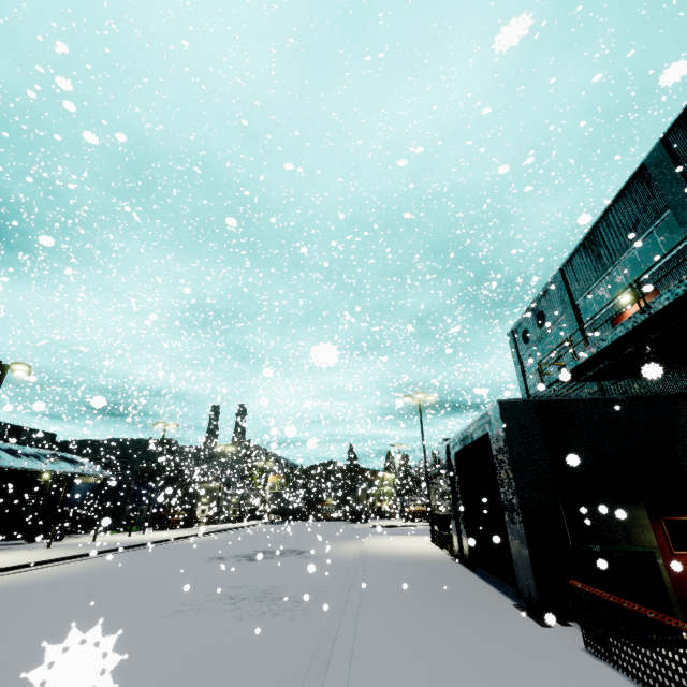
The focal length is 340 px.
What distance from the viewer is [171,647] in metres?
6.97

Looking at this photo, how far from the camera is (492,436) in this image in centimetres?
1074

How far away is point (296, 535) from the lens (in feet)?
105

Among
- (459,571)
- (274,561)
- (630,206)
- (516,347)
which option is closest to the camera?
(459,571)

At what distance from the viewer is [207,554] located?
2020cm

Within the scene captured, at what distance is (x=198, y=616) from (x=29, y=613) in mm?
4817

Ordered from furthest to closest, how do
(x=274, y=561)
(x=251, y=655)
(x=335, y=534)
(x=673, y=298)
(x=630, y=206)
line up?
1. (x=335, y=534)
2. (x=274, y=561)
3. (x=630, y=206)
4. (x=673, y=298)
5. (x=251, y=655)

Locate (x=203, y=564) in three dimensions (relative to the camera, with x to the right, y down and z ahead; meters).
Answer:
(-6.89, 10.85, 16.89)

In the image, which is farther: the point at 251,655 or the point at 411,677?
the point at 251,655

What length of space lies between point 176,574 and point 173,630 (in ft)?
25.3

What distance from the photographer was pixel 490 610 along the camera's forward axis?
8.23 meters

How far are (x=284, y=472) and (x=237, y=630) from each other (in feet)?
205

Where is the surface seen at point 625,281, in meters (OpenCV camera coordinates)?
(12.91, -2.83, 15.73)

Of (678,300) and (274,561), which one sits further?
(274,561)

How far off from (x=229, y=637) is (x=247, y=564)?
1042 centimetres

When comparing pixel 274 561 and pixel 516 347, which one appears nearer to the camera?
pixel 274 561

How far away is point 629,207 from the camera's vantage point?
49.6ft

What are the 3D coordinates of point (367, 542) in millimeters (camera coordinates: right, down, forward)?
(1580, 13025, 22469)

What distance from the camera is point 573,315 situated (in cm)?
1920

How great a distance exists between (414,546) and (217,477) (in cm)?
5231

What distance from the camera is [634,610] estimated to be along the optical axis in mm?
4848

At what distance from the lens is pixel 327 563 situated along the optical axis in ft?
51.6

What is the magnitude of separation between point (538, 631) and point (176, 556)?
19.5 meters
